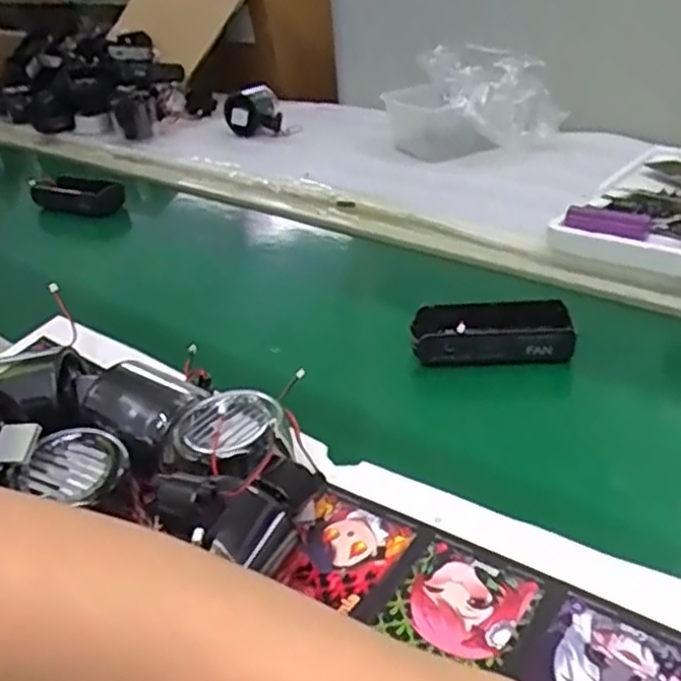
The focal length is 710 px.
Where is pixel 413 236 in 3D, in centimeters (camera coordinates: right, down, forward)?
(6.7, -9.7, 66.1)

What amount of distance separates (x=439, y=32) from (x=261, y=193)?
0.462 meters

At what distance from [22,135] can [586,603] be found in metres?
1.051

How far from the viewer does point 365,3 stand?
0.931 m

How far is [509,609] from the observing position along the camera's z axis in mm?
307

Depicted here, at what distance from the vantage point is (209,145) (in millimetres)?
988

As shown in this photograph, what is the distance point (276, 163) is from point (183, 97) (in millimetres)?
208

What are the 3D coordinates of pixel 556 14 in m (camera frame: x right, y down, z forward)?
(0.343, -0.517, 1.130)

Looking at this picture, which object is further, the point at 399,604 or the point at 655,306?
the point at 655,306

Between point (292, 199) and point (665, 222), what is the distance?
14.52 inches

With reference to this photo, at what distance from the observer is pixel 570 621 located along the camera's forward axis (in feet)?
0.975

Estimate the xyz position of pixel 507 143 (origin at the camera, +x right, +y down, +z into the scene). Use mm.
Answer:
(184, -216, 782)

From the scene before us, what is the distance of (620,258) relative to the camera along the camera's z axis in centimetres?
54.9

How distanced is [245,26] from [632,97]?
70.6 cm

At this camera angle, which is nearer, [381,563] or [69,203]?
[381,563]

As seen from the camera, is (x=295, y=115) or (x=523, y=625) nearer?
(x=523, y=625)

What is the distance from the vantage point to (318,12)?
111.5 cm

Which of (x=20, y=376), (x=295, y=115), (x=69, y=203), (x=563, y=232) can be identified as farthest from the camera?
(x=295, y=115)

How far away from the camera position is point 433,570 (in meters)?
0.329

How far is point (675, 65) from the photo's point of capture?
1.292 meters

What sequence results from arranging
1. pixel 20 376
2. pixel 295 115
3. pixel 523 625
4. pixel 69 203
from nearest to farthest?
pixel 523 625
pixel 20 376
pixel 69 203
pixel 295 115

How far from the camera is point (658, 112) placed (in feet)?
4.327

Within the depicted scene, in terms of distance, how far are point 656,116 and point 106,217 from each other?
1.033 m
